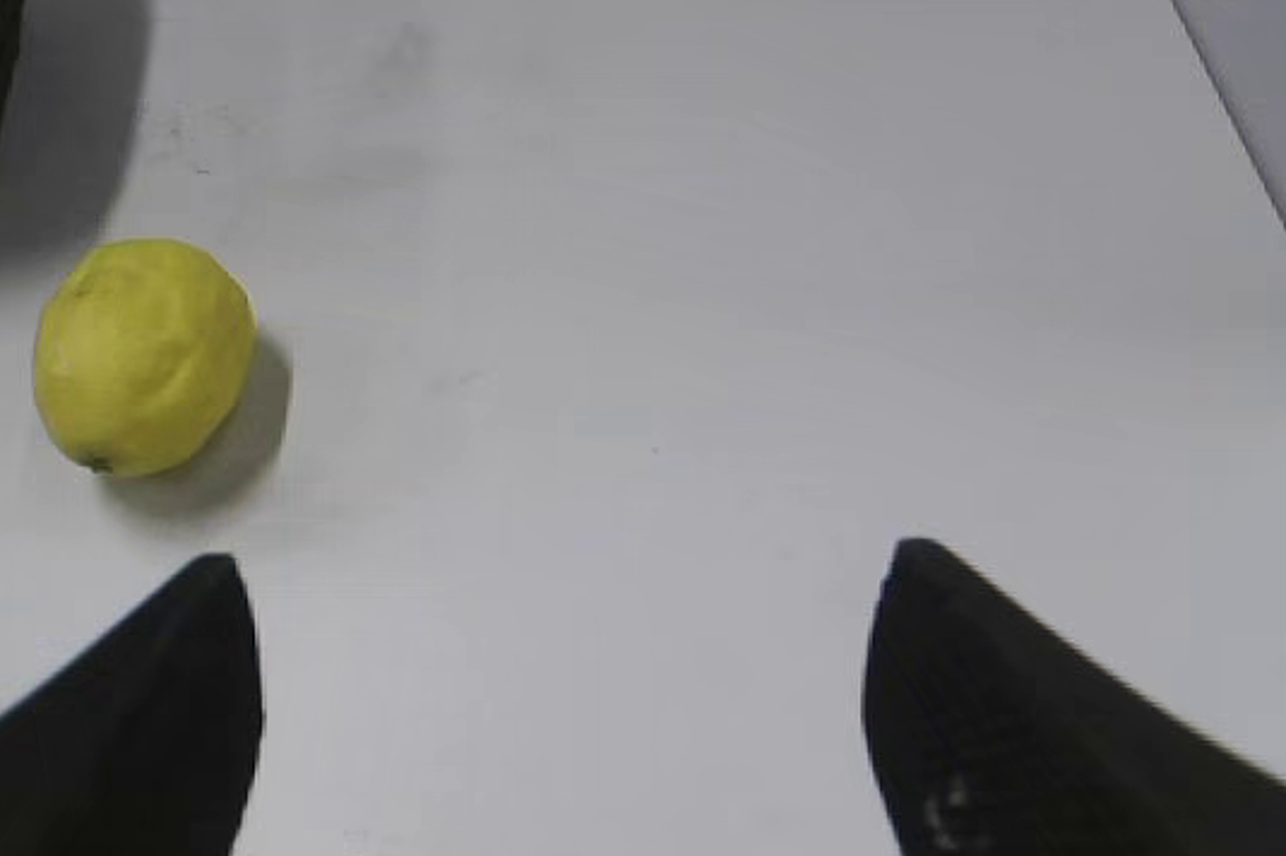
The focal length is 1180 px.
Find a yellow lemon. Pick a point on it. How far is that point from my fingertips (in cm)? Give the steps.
Where the fingertips would meet: at (568, 648), depth ≈ 12.1 cm
Yellow lemon: at (140, 354), depth ≈ 36.8 cm
Forward = object depth - fingertip depth = 36.8 - 12.1 = 24.7 cm
Right of the fingertips ≈ -13.5 cm
Down from the fingertips ≈ -4.0 cm
Distance = sqrt(forward^2 + right^2 + down^2) = sqrt(24.7^2 + (-13.5)^2 + (-4.0)^2) = 28.4 cm
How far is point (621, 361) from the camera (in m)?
0.426
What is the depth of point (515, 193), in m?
0.476
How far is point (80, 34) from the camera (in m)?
0.561
